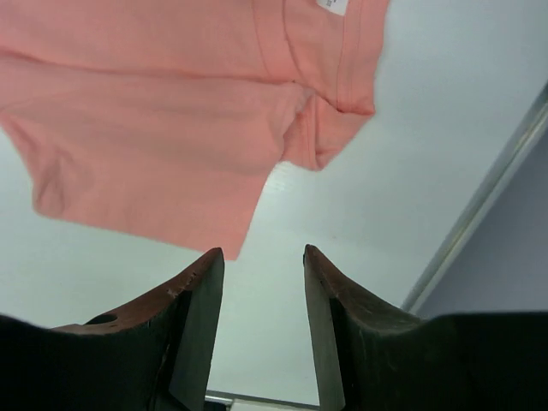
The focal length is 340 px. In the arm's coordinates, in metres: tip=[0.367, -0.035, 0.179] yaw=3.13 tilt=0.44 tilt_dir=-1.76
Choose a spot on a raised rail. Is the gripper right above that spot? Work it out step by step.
Raised rail: at (479, 197)
Where the gripper would land: (255, 157)
Gap right in the picture ≈ 0.213 m
Gap up in the picture ≈ -0.049 m
Picture right, in the arm's axes = (cos(yaw), sin(yaw)) = (cos(3.13), sin(3.13)) = (-1.000, 0.012)
Picture up, in the arm's axes = (-sin(yaw), cos(yaw)) = (-0.012, -1.000)
Move = gap right * picture right + gap up * picture up = 0.213 * (-1.000, 0.012) + (-0.049) * (-0.012, -1.000) = (-0.212, 0.052) m
New position = tip + move = (0.367, -0.035) + (-0.212, 0.052) = (0.155, 0.017) m
Length of the move = sqrt((-0.212)^2 + 0.052^2) = 0.218 m
Lined up (within 0.02 m)? 0.218 >= 0.02, so no
